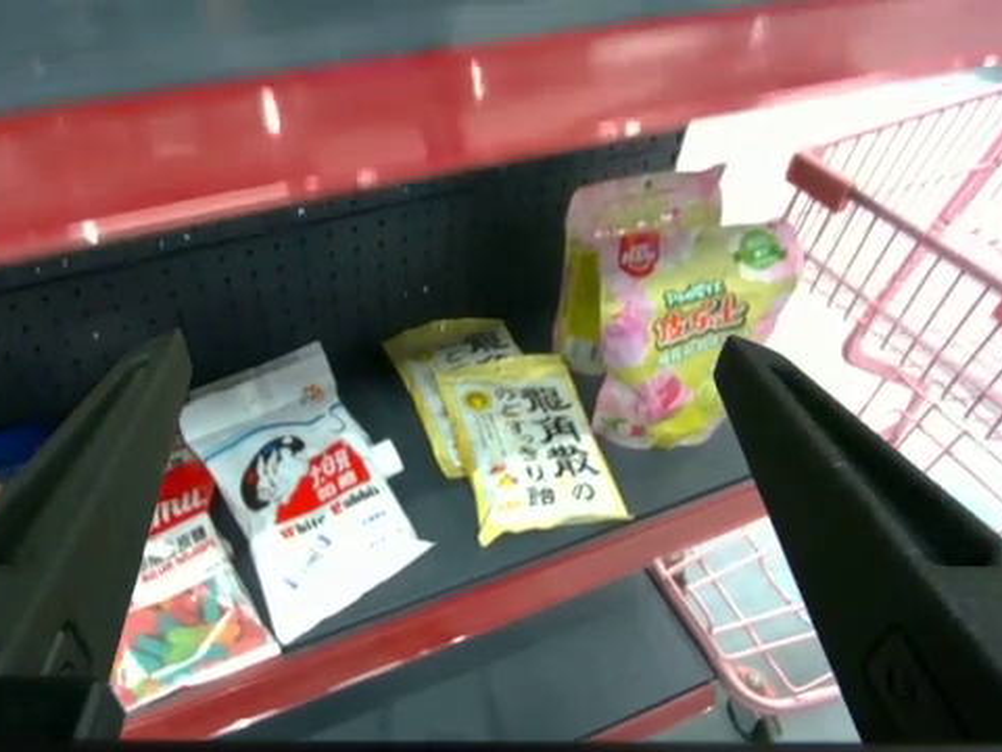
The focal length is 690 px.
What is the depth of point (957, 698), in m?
0.071
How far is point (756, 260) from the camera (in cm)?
54.8
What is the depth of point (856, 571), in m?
0.088
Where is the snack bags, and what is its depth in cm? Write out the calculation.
Position in the image: (533, 437)
Edge pixels: (463, 461), (590, 427)
Span in pixels = √((590 − 463)² + (461 − 427)²) = 131 px
Real span ≈ 12.3 cm
Depth = focal length × real span / span in pixels = 690 × 12.3 / 131 = 64.8 cm
